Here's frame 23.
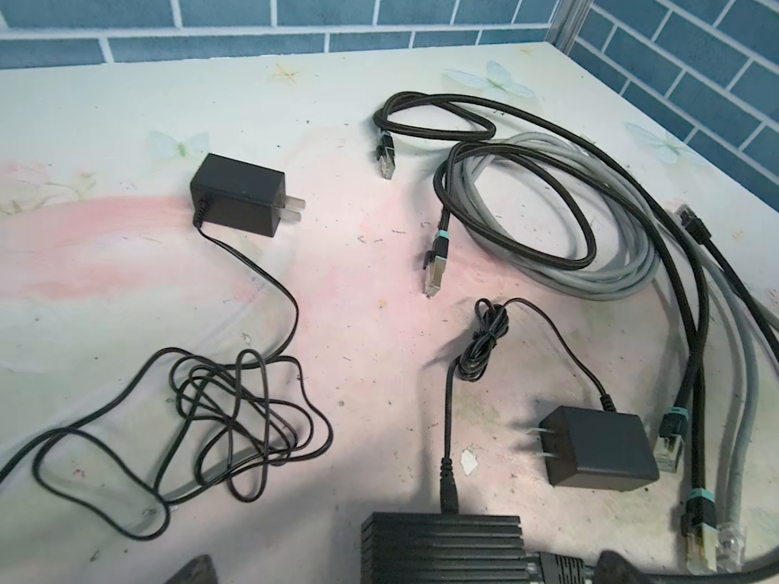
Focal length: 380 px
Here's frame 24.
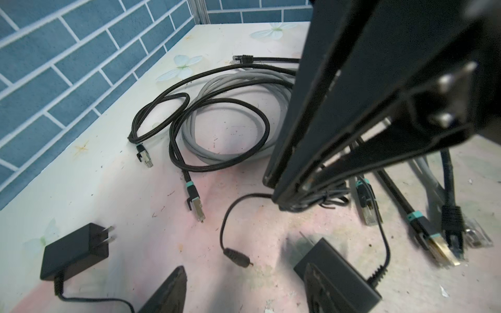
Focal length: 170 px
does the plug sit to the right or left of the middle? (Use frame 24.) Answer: Left
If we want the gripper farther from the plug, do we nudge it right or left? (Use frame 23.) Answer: Right
